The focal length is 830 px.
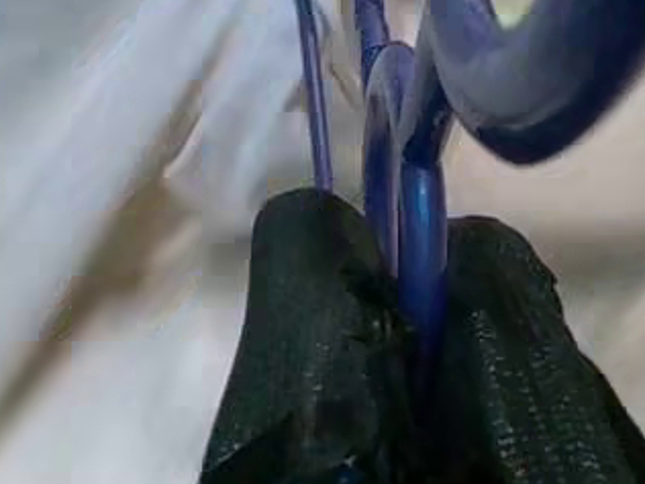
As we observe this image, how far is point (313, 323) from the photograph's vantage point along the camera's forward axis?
0.068 meters

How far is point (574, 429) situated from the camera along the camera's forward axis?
0.063m

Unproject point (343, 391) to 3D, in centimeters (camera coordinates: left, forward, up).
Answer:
(-0.2, 6.2, -1.1)

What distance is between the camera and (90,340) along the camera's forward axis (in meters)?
0.300

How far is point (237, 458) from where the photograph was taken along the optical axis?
61 mm

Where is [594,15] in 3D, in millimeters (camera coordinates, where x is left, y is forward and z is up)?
(-17, 50, 14)

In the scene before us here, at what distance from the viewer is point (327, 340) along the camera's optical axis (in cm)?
6.6

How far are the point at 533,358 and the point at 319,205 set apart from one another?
2.6 centimetres

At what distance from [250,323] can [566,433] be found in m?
0.027

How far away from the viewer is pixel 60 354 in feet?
0.985

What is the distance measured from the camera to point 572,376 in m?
0.067

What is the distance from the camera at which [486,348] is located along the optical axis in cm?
6.9

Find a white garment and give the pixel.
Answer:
(50, 97)
